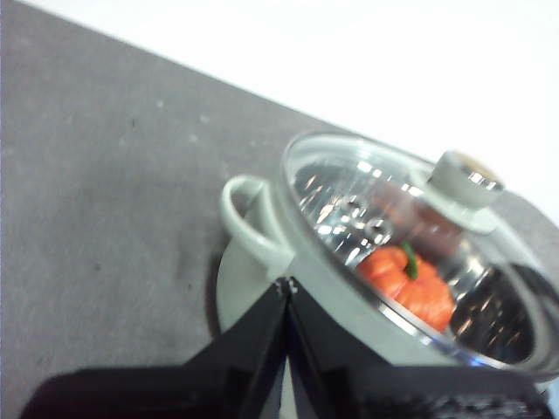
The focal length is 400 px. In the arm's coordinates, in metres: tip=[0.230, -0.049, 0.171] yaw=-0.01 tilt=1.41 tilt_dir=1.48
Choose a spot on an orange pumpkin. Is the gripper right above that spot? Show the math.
Orange pumpkin: at (406, 283)
Where the gripper would land: below the picture
Gap right in the picture ≈ 0.128 m
Gap up in the picture ≈ 0.127 m
Picture right, in the arm's axes = (cos(yaw), sin(yaw)) = (cos(-0.01), sin(-0.01)) = (1.000, -0.010)
Picture up, in the arm's axes = (-sin(yaw), cos(yaw)) = (0.010, 1.000)
Move = gap right · picture right + gap up · picture up = 0.128 · (1.000, -0.010) + 0.127 · (0.010, 1.000) = (0.129, 0.126) m
Goal = tip + move = (0.230, -0.049) + (0.129, 0.126) = (0.359, 0.077) m
Length of the move = √(0.129² + 0.126²) = 0.180 m
Lined up (within 0.02 m)? 0.180 ≥ 0.02, so no
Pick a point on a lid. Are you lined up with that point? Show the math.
Lid: at (410, 253)
Where the gripper would land: below the picture
Gap right in the picture ≈ 0.130 m
Gap up in the picture ≈ 0.149 m
Picture right, in the arm's axes = (cos(yaw), sin(yaw)) = (cos(-0.01), sin(-0.01)) = (1.000, -0.010)
Picture up, in the arm's axes = (-sin(yaw), cos(yaw)) = (0.010, 1.000)
Move = gap right · picture right + gap up · picture up = 0.130 · (1.000, -0.010) + 0.149 · (0.010, 1.000) = (0.131, 0.148) m
Goal = tip + move = (0.230, -0.049) + (0.131, 0.148) = (0.361, 0.099) m
Length of the move = √(0.131² + 0.148²) = 0.198 m
Lined up (within 0.02 m)? 0.198 ≥ 0.02, so no
